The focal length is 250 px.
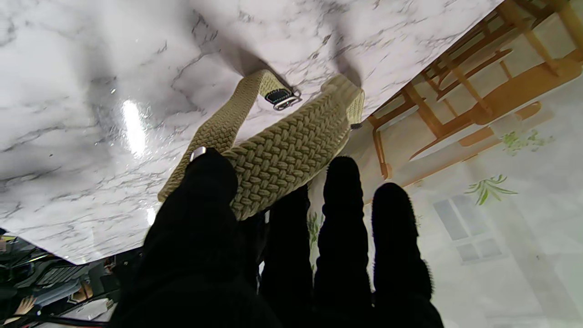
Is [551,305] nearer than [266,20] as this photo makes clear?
No

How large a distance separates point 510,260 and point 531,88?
34.5cm

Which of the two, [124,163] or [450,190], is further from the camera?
[450,190]

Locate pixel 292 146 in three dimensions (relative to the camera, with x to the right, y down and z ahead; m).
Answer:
(0.003, -0.014, 0.124)

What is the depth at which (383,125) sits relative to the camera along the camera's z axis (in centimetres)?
70.8

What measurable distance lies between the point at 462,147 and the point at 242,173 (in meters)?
0.62

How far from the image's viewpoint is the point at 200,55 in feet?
0.82

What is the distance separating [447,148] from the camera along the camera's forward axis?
0.59 metres

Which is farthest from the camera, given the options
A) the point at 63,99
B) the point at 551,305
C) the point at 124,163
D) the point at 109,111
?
the point at 551,305

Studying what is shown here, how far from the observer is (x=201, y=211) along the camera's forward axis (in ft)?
0.22

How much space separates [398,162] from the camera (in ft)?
2.23

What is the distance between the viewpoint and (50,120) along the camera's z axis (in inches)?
9.88

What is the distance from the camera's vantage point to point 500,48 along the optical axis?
50.8cm

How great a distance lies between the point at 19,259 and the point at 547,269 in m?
2.82

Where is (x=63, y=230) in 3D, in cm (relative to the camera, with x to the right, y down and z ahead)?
(-47.5, 11.9, 52.5)

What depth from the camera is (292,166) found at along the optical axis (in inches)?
4.93

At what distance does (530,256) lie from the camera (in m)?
0.48

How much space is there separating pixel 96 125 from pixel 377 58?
15.30 inches

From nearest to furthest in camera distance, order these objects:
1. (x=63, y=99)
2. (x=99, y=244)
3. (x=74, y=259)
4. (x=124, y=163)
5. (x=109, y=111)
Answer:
(x=63, y=99), (x=109, y=111), (x=124, y=163), (x=99, y=244), (x=74, y=259)

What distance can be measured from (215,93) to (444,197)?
56.8 centimetres

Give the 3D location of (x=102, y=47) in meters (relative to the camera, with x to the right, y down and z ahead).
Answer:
(-0.152, -0.105, 0.204)

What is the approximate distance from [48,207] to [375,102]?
0.64 meters
